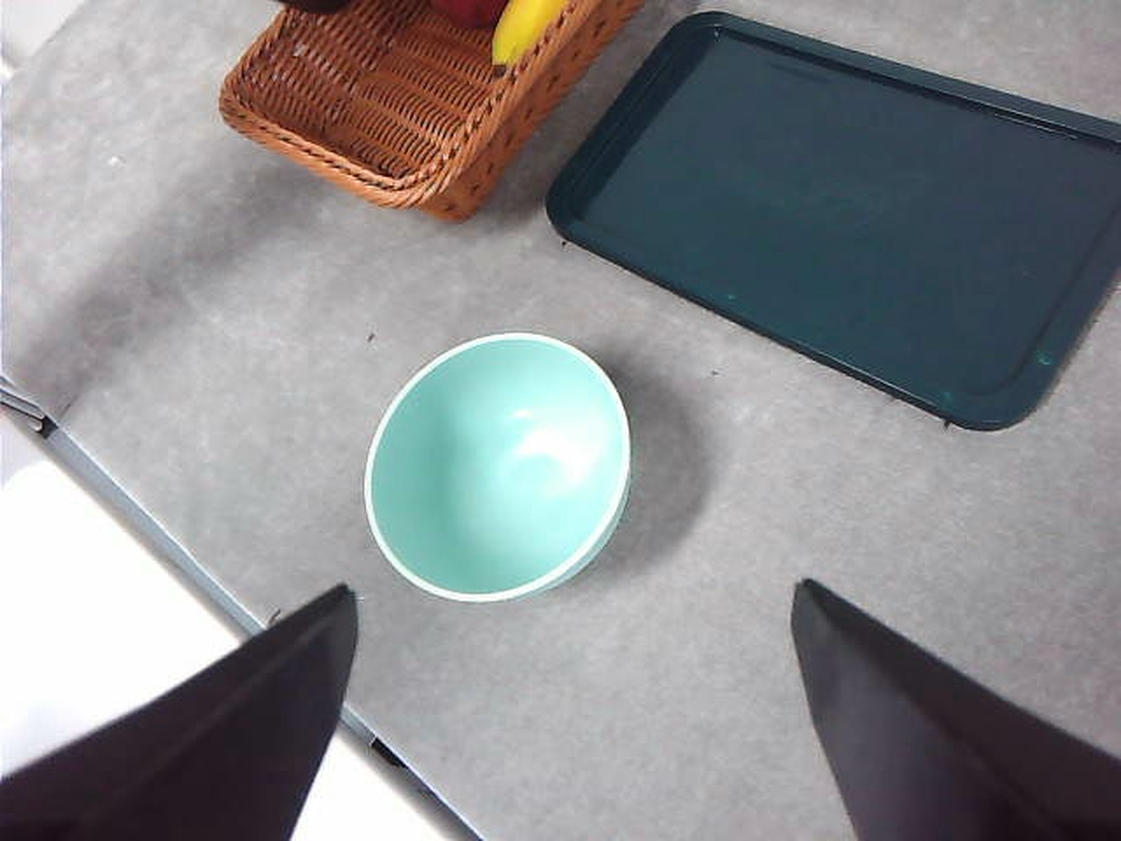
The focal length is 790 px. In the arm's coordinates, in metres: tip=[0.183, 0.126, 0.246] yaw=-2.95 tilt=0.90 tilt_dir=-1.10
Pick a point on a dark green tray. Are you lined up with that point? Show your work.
Dark green tray: at (913, 226)
Spot straight below the gripper: (755, 743)
Gap right in the picture ≈ 0.096 m
Gap up in the picture ≈ 0.224 m
Picture right, in the arm's axes = (cos(yaw), sin(yaw)) = (cos(-2.95), sin(-2.95)) = (-0.982, -0.190)
Picture up, in the arm's axes = (-sin(yaw), cos(yaw)) = (0.190, -0.982)
Move = gap right × picture right + gap up × picture up = 0.096 × (-0.982, -0.190) + 0.224 × (0.190, -0.982) = (-0.052, -0.238) m
Target = tip + move = (0.183, 0.126) + (-0.052, -0.238) = (0.131, -0.112) m
Distance to move = √((-0.052)² + (-0.238)²) = 0.244 m
Lined up (within 0.02 m)? 0.244 ≥ 0.02, so no
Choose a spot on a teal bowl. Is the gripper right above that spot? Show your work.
Teal bowl: at (500, 454)
Spot straight below the gripper: (755, 743)
Gap right in the picture ≈ -0.110 m
Gap up in the picture ≈ 0.132 m
Picture right, in the arm's axes = (cos(yaw), sin(yaw)) = (cos(-2.95), sin(-2.95)) = (-0.982, -0.190)
Picture up, in the arm's axes = (-sin(yaw), cos(yaw)) = (0.190, -0.982)
Move = gap right × picture right + gap up × picture up = -0.110 × (-0.982, -0.190) + 0.132 × (0.190, -0.982) = (0.133, -0.109) m
Target = tip + move = (0.183, 0.126) + (0.133, -0.109) = (0.316, 0.017) m
Distance to move = √(0.133² + (-0.109)²) = 0.172 m
Lined up (within 0.02 m)? 0.172 ≥ 0.02, so no
